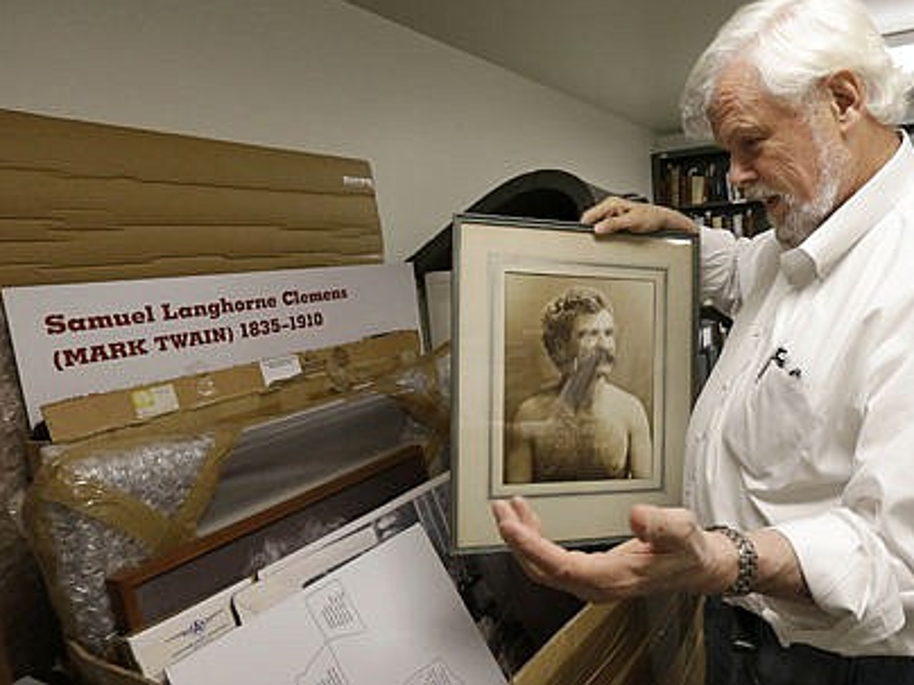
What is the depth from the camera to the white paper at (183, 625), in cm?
87.8
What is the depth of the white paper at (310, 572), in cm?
100.8
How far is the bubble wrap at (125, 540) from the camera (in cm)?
87.3
